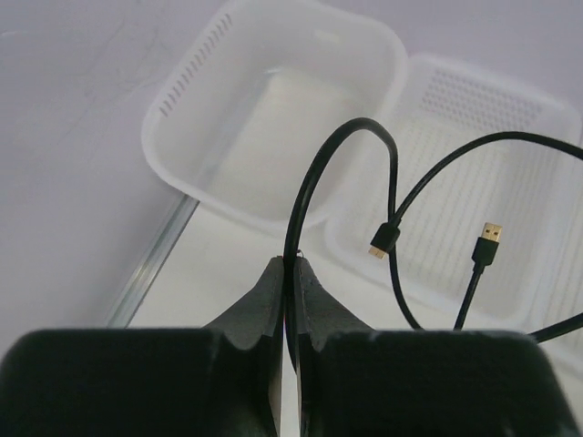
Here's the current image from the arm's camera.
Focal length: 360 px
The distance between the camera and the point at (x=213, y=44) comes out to 52 cm.
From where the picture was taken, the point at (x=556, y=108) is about 50 cm away.
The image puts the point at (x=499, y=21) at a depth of 44 cm.
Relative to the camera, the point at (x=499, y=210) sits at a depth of 56 cm.
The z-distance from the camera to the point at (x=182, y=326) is 54 cm.
